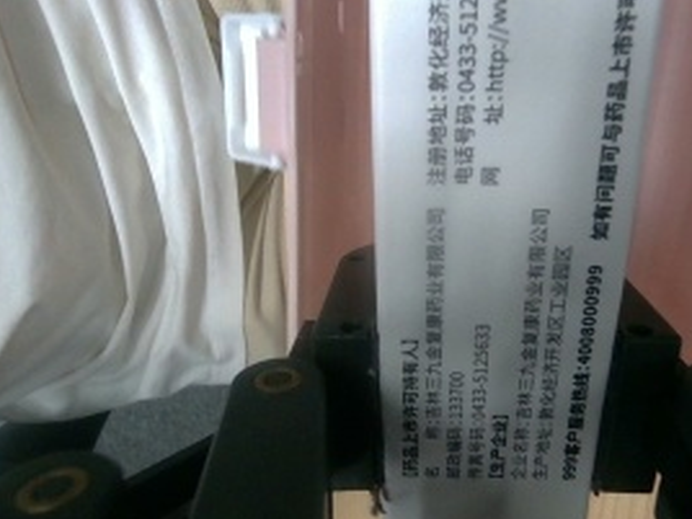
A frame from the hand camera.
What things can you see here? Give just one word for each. Package, gripper, container, latch, fabric, carpet
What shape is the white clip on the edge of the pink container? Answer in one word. Rectangular
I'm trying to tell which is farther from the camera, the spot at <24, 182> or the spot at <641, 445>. Given the spot at <24, 182> and the spot at <641, 445>, the farther one from the lens is the spot at <24, 182>.
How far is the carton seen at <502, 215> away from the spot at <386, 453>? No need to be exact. A string stretched from the carton seen at <502, 215> to the spot at <386, 453> would measure 4 centimeters.
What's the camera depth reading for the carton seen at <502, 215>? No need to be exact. The carton seen at <502, 215> appears at a camera distance of 6 centimeters.
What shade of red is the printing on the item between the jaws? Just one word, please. Black
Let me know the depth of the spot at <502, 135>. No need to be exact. The distance between the lens and the spot at <502, 135> is 6 centimeters.
